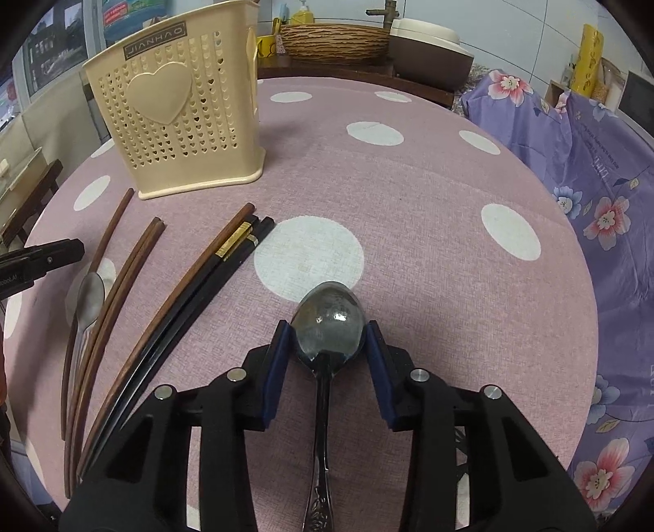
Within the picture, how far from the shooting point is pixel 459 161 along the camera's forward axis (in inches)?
9.74

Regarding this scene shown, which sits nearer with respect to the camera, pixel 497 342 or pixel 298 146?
pixel 497 342

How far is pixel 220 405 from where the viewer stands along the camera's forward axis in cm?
6.0

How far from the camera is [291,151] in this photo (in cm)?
23.5

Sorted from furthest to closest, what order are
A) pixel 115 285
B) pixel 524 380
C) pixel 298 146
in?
pixel 298 146
pixel 115 285
pixel 524 380

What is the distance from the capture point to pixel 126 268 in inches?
5.54

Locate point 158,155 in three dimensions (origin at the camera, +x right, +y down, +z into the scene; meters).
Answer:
(-0.144, -0.092, 0.164)

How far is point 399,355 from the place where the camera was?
9.1cm

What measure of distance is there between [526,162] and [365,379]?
26.83 inches

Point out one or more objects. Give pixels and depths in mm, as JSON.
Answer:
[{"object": "spoon bowl", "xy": [331, 327], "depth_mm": 115}]

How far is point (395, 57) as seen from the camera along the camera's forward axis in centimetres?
47.6

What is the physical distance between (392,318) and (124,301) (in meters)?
0.177

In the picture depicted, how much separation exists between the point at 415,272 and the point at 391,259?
0.017 metres

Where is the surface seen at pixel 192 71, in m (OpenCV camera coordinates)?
(-0.091, -0.129, 0.113)

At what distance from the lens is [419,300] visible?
142mm

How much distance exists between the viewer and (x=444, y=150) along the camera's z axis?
0.259 m

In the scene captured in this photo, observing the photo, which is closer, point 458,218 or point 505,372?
point 505,372

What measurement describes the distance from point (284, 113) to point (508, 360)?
1.211 ft
